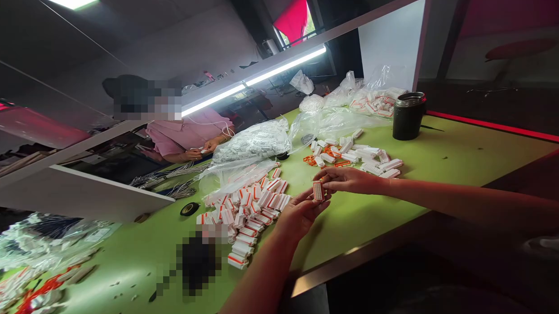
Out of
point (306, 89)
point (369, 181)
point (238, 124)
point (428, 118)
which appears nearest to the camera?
point (369, 181)

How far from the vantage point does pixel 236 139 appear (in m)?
0.646

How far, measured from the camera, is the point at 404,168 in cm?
31.5

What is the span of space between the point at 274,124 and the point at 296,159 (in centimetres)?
28.7

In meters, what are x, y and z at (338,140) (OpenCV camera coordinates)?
(0.204, -0.075, 0.485)

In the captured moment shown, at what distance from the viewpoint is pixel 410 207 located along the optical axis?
0.251 meters

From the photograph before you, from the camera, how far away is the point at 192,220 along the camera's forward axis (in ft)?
1.848

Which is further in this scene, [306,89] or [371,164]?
[306,89]

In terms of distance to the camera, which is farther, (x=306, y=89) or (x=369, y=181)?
(x=306, y=89)

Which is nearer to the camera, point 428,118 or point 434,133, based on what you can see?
point 434,133

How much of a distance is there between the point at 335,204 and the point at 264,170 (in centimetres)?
29.4

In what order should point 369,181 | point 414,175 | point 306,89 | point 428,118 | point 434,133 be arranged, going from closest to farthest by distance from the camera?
point 369,181 < point 414,175 < point 434,133 < point 428,118 < point 306,89

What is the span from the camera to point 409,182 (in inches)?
8.08

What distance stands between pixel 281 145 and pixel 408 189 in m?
0.431

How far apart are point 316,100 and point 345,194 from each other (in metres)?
0.656

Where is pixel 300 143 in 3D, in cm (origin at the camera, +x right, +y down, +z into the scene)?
(8.5, -7.3, 57.9)

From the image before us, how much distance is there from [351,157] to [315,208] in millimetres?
216

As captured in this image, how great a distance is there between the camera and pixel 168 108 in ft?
2.550

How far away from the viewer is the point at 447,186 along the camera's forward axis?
6.85 inches

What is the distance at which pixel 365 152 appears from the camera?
367 mm

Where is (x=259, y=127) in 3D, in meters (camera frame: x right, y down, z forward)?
(-0.082, -0.163, 0.641)

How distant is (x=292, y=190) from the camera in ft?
1.420

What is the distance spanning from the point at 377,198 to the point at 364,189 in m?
0.105
